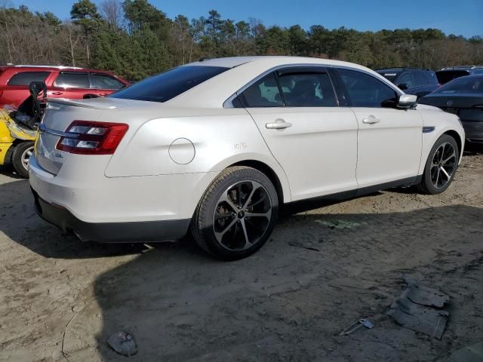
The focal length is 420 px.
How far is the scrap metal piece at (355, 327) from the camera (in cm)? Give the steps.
Opposite edges: (338, 334), (374, 324)
Real size ≈ 22.2 cm
Apparent size = √((374 - 338)² + (334 - 324)²) = 37 px
Distance from the camera = focal length × real size / apparent size = 420 × 22.2 / 37 = 252.0 cm
